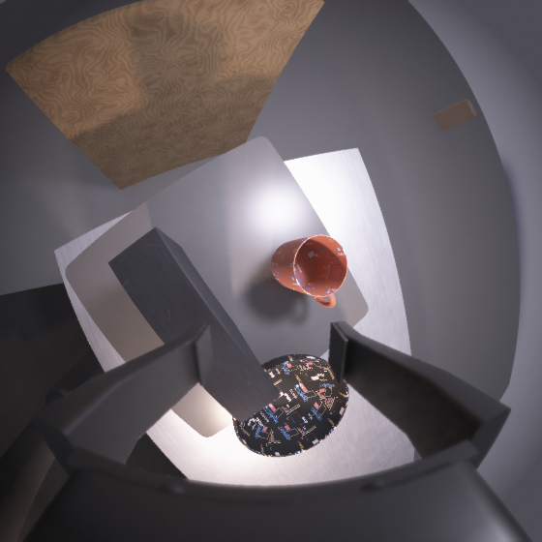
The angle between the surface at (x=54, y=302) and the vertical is 0°.
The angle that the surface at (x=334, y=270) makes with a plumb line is 0°.
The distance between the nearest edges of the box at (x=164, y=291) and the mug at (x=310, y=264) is 10 cm.
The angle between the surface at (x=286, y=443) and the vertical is 16°.
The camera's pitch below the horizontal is 72°.
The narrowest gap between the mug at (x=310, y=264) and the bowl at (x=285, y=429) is 8 cm.
